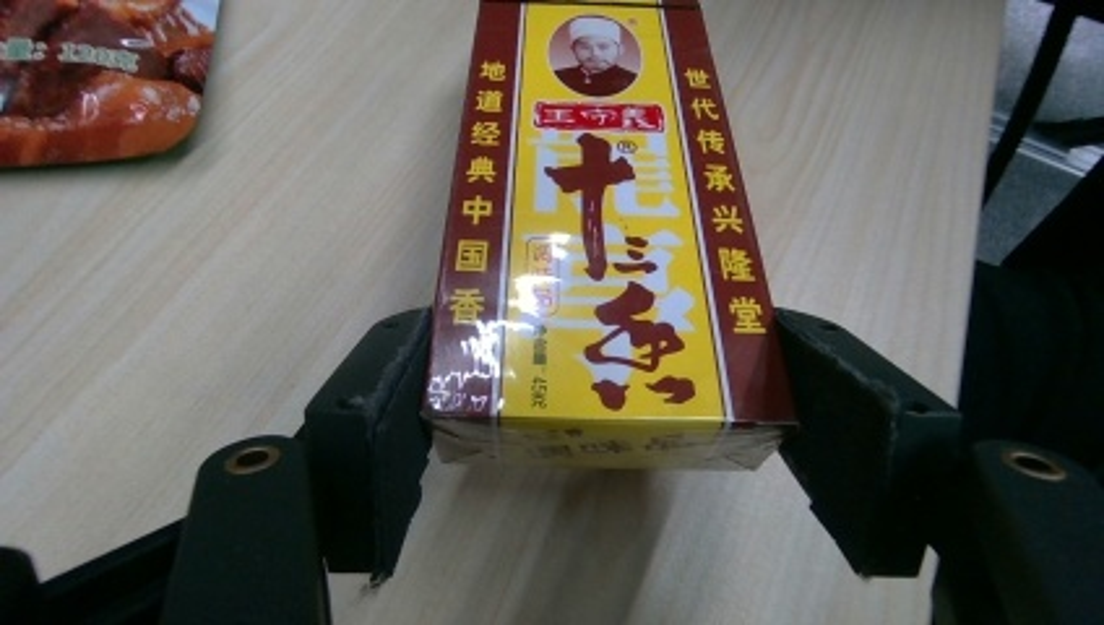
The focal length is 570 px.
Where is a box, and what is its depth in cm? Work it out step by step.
Pixel: (607, 222)
Edges: (443, 234), (756, 234)
Size in pixels = 756 - 443 = 313 px
Real size ~ 5.0 cm
Distance = focal length * real size / size in pixels = 570 * 5.0 / 313 = 9.1 cm
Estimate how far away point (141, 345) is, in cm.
12.9
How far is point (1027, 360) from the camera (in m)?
0.25
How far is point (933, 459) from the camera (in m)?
0.06
